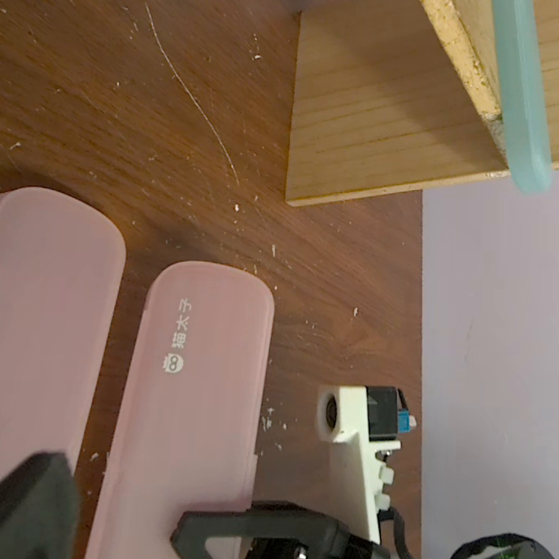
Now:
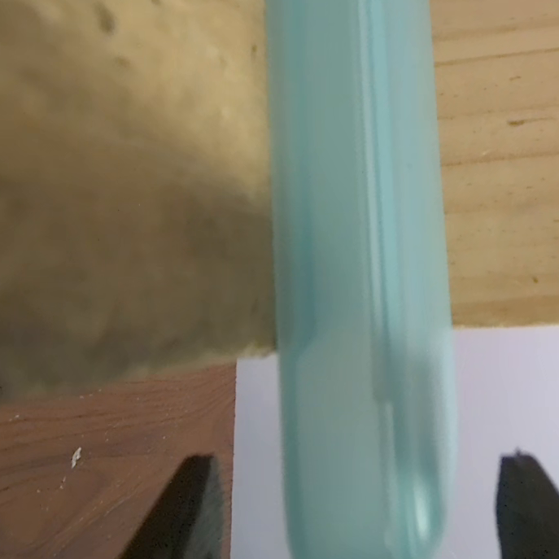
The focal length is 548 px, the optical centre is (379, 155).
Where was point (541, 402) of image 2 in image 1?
out of view
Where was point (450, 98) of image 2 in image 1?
[549, 81]
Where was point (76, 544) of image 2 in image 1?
[356, 357]
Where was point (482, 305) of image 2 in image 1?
out of view
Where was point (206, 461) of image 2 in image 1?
on the gripper
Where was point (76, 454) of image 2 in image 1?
[357, 308]
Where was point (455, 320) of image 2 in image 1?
[553, 159]
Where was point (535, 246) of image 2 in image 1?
out of view
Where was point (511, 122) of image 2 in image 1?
out of view
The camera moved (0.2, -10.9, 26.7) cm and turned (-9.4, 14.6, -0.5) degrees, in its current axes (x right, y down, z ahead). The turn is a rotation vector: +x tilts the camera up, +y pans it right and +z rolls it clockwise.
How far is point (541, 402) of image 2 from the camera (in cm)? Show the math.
Match in image 1: out of view, so can't triangulate
Depth ~ 52.9 cm
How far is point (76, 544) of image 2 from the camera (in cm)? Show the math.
Match in image 1: (356, 357)
Lens distortion: small, but non-square pixels can throw off triangulation
Depth ~ 32.0 cm
